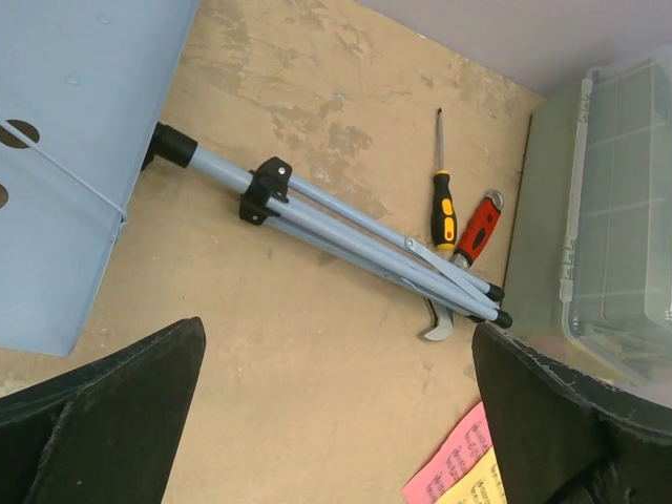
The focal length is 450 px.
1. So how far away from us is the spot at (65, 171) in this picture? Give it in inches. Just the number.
10.2
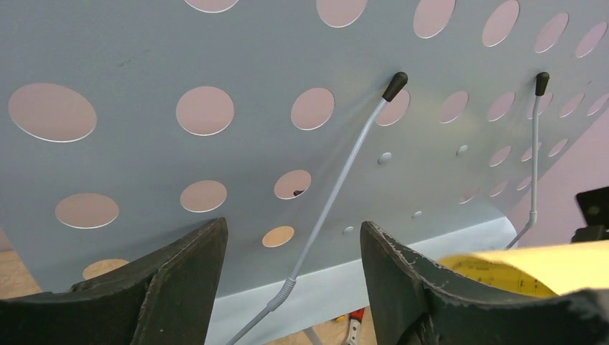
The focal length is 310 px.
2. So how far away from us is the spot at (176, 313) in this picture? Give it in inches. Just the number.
3.6
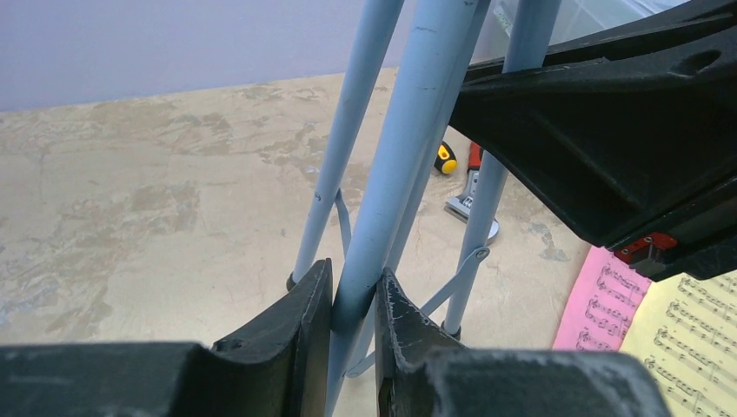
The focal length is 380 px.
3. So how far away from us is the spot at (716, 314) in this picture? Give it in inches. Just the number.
14.9
